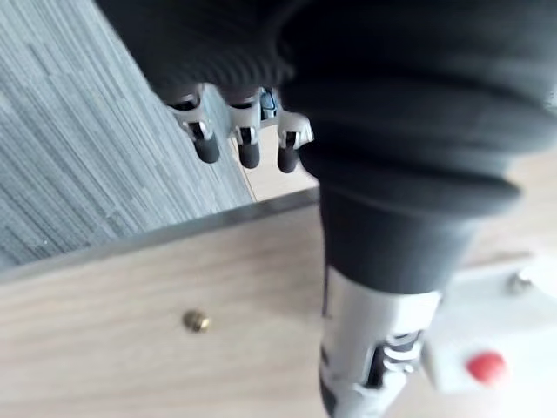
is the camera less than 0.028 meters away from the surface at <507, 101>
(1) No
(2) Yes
1
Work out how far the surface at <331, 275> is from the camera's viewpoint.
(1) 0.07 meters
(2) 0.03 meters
1
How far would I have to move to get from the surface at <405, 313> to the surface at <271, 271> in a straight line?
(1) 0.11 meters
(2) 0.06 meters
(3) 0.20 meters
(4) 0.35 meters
2
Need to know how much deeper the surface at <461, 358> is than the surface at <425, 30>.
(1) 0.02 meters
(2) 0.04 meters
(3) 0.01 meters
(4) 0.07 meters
4
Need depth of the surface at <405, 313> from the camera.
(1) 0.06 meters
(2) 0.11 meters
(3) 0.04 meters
1
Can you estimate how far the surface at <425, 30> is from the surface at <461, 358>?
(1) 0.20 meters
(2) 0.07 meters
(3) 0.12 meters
3
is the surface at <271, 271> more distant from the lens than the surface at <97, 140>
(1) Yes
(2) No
2
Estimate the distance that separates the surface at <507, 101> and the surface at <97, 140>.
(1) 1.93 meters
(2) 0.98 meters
2
